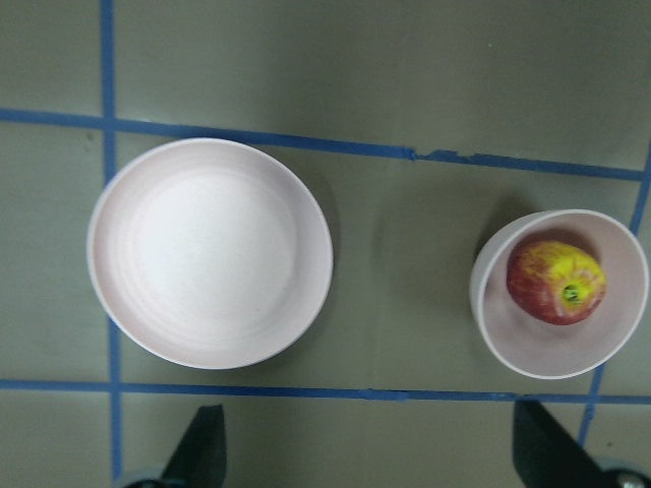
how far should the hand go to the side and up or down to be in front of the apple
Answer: 6.9 inches to the right / 0.2 inches up
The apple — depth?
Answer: roughly 15.4 inches
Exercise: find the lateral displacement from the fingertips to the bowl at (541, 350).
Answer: 7.4 inches to the right
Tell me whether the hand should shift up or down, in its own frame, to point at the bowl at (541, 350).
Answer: down
